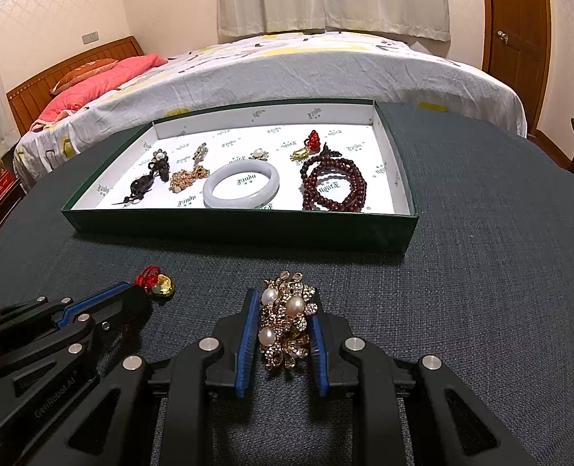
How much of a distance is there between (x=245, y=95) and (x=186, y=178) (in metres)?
0.34

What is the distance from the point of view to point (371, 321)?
129 mm

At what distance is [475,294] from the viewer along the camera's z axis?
0.13m

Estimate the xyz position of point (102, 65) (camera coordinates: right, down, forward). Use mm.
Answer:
(-1087, -994, 936)

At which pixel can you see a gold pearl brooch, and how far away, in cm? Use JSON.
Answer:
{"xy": [285, 322], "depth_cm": 10.3}

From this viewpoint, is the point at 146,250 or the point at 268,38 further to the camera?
the point at 268,38

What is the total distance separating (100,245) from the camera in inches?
7.75

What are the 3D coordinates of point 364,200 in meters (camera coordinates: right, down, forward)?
(0.059, -0.025, 0.184)

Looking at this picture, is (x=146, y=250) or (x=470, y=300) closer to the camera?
(x=470, y=300)

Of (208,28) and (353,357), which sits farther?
(208,28)

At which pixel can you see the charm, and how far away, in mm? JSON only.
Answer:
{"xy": [155, 283], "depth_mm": 151}

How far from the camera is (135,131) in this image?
0.49 m

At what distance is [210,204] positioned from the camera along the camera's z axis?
20.4 centimetres

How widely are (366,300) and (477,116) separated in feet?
1.76

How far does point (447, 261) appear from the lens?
148 millimetres

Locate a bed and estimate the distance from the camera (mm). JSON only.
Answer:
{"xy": [283, 68], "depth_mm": 435}

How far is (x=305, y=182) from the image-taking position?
19.8 cm

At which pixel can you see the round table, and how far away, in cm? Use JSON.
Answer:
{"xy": [489, 256], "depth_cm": 14.4}

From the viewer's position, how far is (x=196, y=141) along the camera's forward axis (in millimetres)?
312

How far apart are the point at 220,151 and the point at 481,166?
31.6cm

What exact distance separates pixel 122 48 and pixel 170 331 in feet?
7.87
